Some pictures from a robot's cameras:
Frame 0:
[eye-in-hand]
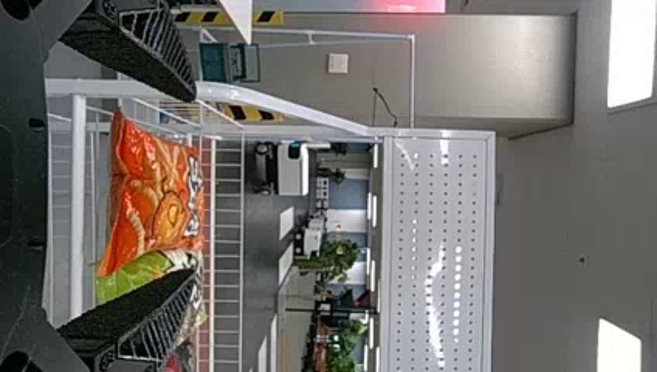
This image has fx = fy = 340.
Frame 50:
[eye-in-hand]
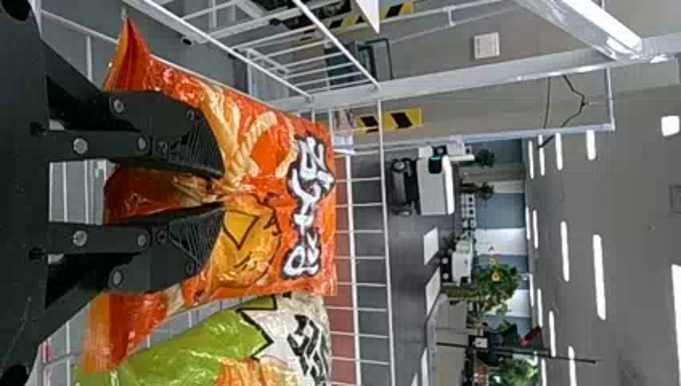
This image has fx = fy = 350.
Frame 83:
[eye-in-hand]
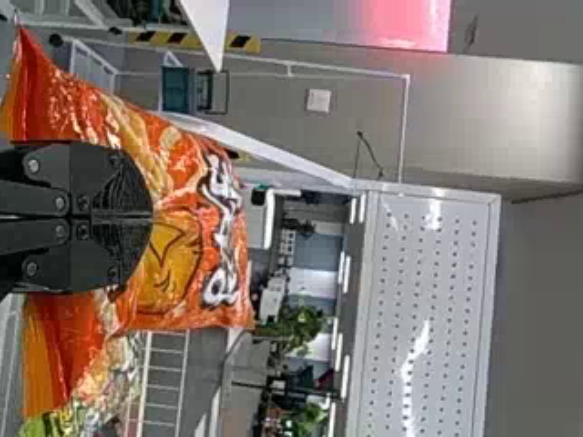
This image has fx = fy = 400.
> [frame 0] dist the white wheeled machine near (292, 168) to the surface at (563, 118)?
3.28 m
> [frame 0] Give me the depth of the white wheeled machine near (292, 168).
4.72 m
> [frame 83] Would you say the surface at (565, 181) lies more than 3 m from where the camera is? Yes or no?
no
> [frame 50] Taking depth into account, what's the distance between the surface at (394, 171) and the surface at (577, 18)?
4.33 m
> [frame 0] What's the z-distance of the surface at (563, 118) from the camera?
2.14 m
